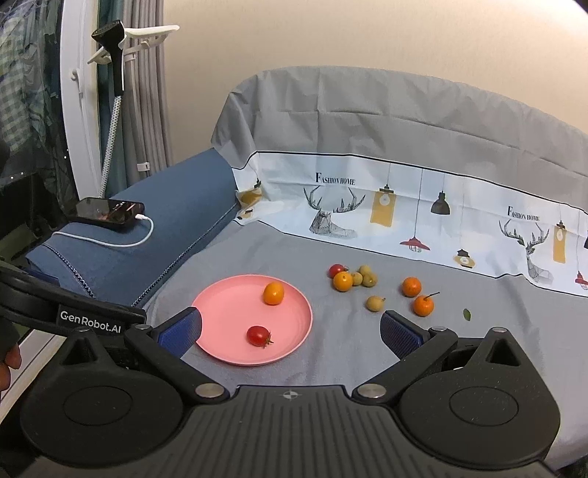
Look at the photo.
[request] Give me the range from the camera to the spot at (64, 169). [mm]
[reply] Maybe 1405 millimetres.
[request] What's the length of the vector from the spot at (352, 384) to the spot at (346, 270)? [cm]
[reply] It comes to 25.1 centimetres.
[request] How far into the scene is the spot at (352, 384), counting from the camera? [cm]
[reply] About 33.9 centimetres from the camera.
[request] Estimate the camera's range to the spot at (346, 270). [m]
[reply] Looks like 0.543 metres.
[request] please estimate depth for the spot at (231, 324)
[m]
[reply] Close to 0.425 metres.
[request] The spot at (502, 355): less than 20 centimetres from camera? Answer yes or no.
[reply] Yes
